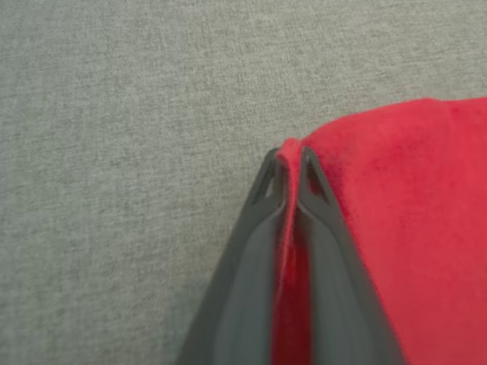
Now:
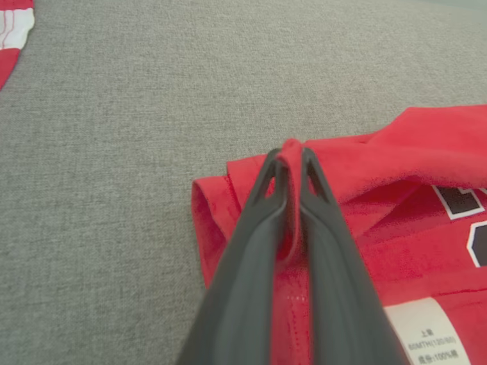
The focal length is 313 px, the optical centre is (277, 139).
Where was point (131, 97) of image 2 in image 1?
[98, 290]
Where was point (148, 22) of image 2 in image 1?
[126, 67]
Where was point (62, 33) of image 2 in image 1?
out of view
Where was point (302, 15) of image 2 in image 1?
out of view
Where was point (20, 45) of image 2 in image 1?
out of view
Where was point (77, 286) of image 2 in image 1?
out of view
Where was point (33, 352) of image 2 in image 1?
out of view
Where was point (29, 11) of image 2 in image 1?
out of view
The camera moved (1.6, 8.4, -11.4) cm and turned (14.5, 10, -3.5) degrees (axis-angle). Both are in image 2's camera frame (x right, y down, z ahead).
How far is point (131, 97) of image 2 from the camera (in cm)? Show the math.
Match in image 1: (98, 290)
Lens distortion: small
Without the rotation = (98, 290) rotated by (-14.5, -10, 3.5) degrees = (-46, 421)
Disparity in y = 421 − 97 = 324 px
Pixels from centre = 421 − 139 = 282 px
Depth = (focal length × move down − pixels from centre × move ahead) ÷ disparity = (313 × 8.4 − 282 × (-11.4)) ÷ 324 = (2629.2 − (-3214.8)) ÷ 324 = 5844 ÷ 324 = 18.0 cm
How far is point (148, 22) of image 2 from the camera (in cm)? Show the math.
Match in image 1: (126, 67)
Lens distortion: small
Without the rotation = (126, 67) rotated by (-14.5, -10, 3.5) degrees = (61, 133)
Disparity in y = 133 − 22 = 111 px
Pixels from centre = 133 − 139 = -6 px
Depth = (focal length × move down − pixels from centre × move ahead) ÷ disparity = (313 × 8.4 − (-6) × (-11.4)) ÷ 111 = (2629.2 − 68.4) ÷ 111 = 2560.8 ÷ 111 = 23.1 cm
